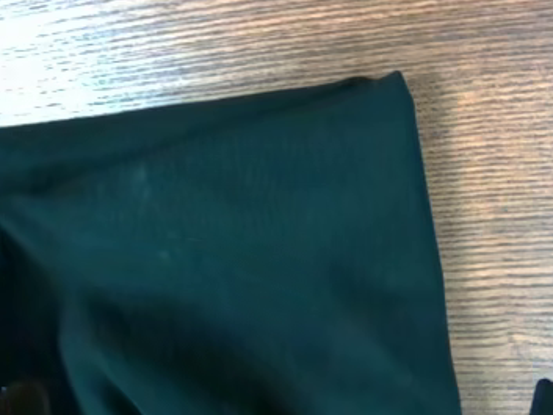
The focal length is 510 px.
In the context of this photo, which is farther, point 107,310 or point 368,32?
point 107,310

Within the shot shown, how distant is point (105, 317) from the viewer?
19.7 cm

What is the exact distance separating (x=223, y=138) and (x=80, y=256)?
2.84 inches

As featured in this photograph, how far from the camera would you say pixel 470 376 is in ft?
0.568

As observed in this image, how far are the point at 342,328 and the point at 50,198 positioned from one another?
4.52 inches

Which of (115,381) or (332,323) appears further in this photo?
(115,381)

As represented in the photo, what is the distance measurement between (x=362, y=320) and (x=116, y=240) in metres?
0.092

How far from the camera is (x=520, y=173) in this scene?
15.7 centimetres

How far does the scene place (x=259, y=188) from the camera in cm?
16.9

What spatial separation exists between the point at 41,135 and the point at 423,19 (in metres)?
0.138

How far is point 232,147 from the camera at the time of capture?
0.170m

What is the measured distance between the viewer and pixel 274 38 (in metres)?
0.165

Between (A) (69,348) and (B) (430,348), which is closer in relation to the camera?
(B) (430,348)

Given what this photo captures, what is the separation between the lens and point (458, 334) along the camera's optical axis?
0.171 m

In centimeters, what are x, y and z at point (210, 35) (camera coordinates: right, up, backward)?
(-2.1, 5.7, -16.9)

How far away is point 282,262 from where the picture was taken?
0.174m

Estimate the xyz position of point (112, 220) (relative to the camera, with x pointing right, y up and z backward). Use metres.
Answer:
(-0.058, -0.004, -0.184)

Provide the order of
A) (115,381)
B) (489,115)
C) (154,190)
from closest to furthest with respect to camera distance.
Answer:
1. (489,115)
2. (154,190)
3. (115,381)

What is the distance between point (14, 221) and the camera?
7.57 inches

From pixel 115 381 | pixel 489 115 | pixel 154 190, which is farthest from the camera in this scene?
pixel 115 381

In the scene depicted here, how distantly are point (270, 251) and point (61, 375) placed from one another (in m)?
0.102

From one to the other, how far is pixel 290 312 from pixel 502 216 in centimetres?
7.8

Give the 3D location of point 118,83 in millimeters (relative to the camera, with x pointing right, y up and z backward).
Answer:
(-54, 43, -179)
